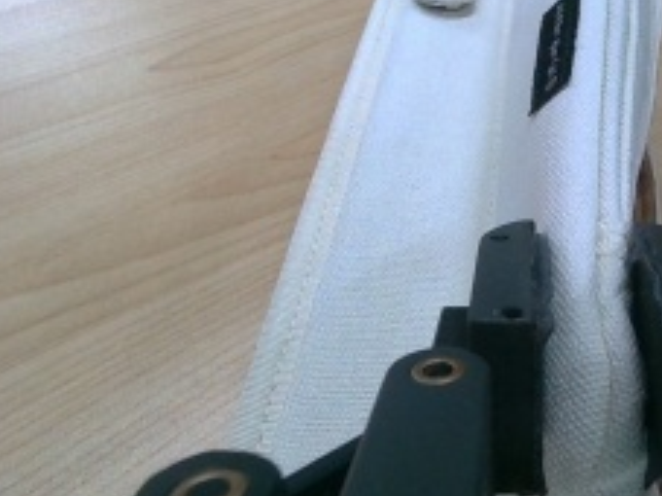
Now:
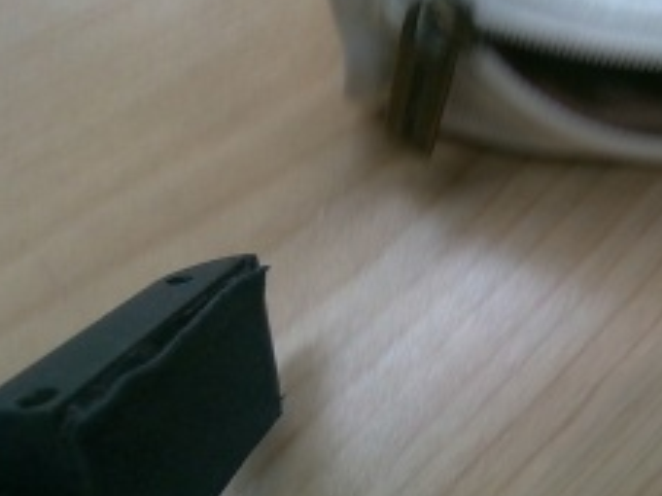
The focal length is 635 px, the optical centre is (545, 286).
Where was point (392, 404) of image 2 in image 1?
out of view
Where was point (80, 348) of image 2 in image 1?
on the gripper
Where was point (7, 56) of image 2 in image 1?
out of view
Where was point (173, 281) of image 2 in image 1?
on the gripper
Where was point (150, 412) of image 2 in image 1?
on the gripper
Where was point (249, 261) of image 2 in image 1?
on the gripper
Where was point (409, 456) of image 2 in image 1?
out of view
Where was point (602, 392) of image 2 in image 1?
out of view
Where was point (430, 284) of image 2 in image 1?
out of view
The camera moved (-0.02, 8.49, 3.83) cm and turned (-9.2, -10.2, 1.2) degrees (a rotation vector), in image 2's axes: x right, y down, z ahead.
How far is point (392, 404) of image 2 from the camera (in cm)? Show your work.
Same point in image 1: out of view, so can't triangulate
Estimated depth: about 10.4 cm
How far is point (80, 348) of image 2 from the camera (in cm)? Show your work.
Same point in image 1: it moves with the camera, so can't triangulate
Estimated depth: about 6.1 cm
